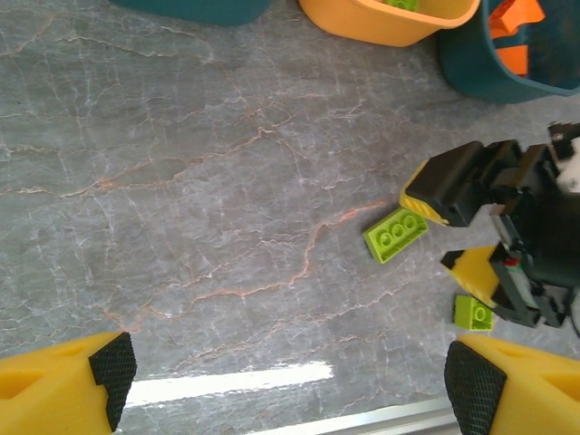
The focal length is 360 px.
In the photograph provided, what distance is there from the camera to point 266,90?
0.29 m

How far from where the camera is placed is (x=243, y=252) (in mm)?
280

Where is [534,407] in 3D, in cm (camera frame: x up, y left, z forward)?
(-3.4, -4.4, 6.3)

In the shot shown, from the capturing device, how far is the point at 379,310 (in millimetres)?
330

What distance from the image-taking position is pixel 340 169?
31.9cm

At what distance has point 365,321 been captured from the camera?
323 millimetres

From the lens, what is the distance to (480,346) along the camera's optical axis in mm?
80

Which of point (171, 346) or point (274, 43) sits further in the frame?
point (274, 43)

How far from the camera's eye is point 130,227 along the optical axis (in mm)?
248

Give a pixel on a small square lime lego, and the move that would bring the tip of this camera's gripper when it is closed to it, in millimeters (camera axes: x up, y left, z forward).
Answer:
(474,313), offset (-59, -186, 257)

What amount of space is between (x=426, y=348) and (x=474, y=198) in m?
0.19

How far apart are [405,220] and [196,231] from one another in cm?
19.0

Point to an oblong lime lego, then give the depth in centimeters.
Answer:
(395, 234), 33.1 centimeters

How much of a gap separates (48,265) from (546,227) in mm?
302

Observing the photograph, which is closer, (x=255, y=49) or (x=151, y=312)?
(x=151, y=312)

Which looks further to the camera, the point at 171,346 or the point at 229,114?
the point at 229,114

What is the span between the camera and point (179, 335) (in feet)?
0.85

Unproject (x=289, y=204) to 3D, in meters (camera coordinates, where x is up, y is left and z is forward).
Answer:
(0.012, -0.003, 0.298)

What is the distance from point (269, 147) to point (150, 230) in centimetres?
11.3
